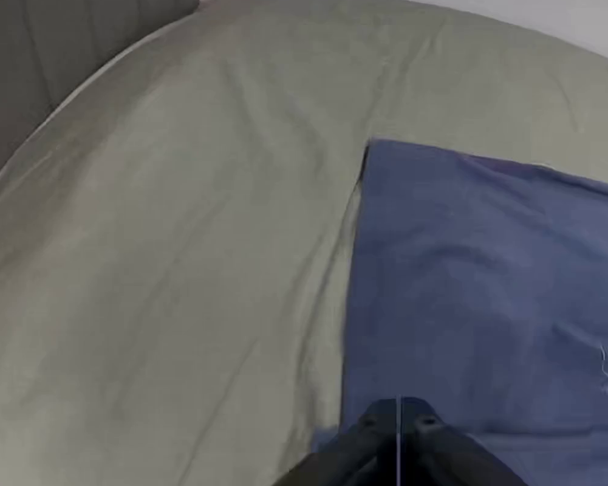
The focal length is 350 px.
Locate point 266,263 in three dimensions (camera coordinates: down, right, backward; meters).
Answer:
(0.015, -0.028, -0.259)

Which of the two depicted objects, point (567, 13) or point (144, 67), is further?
point (567, 13)

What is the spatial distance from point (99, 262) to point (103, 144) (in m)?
0.192

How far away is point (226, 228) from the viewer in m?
0.284

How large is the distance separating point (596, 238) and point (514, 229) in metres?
0.097

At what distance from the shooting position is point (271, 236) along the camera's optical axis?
275 millimetres

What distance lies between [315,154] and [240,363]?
212mm

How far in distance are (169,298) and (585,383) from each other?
30.7 centimetres

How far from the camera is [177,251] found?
0.272 m

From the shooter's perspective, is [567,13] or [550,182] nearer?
[550,182]

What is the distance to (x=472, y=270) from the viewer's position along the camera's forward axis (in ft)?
0.775

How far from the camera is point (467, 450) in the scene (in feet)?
0.220

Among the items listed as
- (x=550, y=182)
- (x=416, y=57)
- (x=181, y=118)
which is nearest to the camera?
(x=550, y=182)

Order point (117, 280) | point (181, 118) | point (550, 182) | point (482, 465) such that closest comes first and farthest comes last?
1. point (482, 465)
2. point (117, 280)
3. point (550, 182)
4. point (181, 118)

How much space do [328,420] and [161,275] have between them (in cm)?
16.3

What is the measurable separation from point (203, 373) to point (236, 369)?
23mm

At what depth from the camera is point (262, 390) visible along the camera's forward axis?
19.9 cm

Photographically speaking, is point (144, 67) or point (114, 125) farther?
point (144, 67)

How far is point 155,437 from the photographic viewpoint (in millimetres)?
184

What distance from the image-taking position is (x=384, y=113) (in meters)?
0.384

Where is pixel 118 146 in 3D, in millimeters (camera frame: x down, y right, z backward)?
(-114, -229, -378)

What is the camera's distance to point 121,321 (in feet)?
0.774

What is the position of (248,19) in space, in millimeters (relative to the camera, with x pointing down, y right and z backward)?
(-483, -150, -665)
